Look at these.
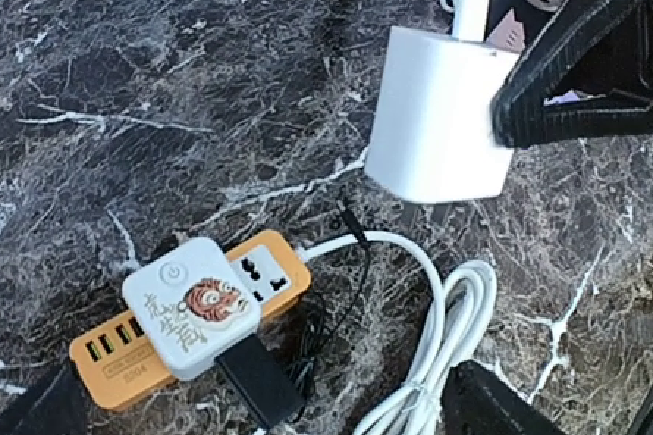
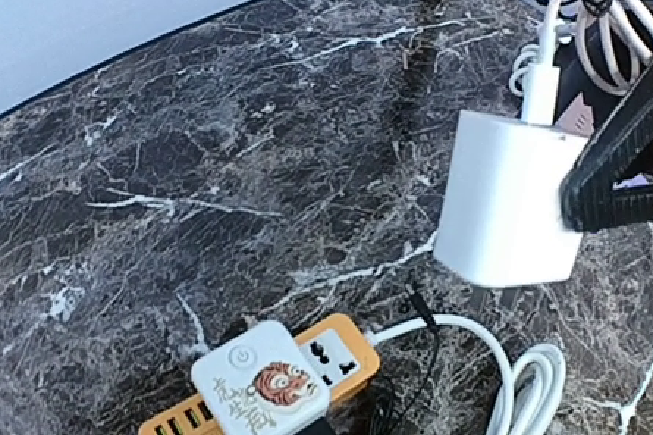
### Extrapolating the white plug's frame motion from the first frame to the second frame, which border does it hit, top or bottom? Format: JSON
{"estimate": "bottom"}

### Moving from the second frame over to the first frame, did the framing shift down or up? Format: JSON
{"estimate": "down"}

